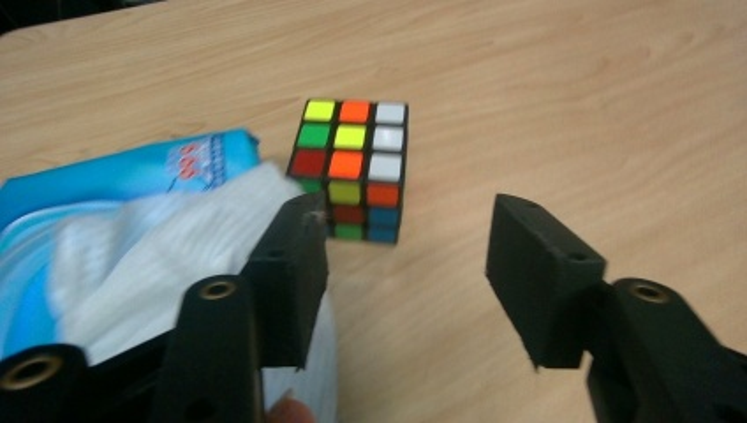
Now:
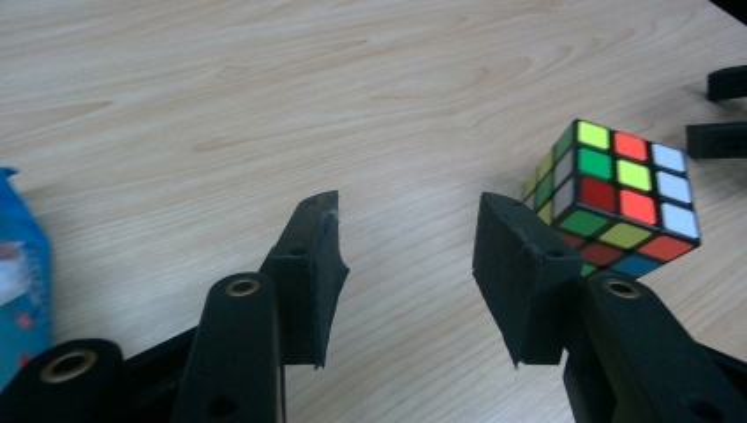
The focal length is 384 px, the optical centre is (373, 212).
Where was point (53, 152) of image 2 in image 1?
[266, 134]
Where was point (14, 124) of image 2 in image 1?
[238, 115]
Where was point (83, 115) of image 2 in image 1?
[282, 107]
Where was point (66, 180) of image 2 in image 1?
[278, 153]
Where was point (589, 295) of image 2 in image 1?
on the gripper
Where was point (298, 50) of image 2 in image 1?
[436, 52]
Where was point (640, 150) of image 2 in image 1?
moved
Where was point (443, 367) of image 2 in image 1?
hidden
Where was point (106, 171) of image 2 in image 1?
hidden
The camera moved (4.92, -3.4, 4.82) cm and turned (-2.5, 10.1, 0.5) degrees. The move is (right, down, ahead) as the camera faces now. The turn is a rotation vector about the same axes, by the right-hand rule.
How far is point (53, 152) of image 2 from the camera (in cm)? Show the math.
Match in image 1: (266, 134)
Lens distortion: small
Without the rotation = (266, 134) rotated by (2.5, -10.1, -0.5) degrees = (186, 112)
Disparity in x = 186 - 53 = 133 px
Pixels from centre = 186 - 373 = -187 px
Depth = (focal length · move right - pixels from centre · move ahead) / disparity = (384 · 4.92 - (-187) · 4.82) / 133 = (1889.28 - (-901.34)) / 133 = 2790.62 / 133 = 21.0 cm
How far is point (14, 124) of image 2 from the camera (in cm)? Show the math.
Match in image 1: (238, 115)
Lens distortion: small
Without the rotation = (238, 115) rotated by (2.5, -10.1, -0.5) degrees = (153, 89)
Disparity in x = 153 - 14 = 139 px
Pixels from centre = 153 - 373 = -220 px
Depth = (focal length · move right - pixels from centre · move ahead) / disparity = (384 · 4.92 - (-220) · 4.82) / 139 = (1889.28 - (-1060.4)) / 139 = 2949.68 / 139 = 21.2 cm
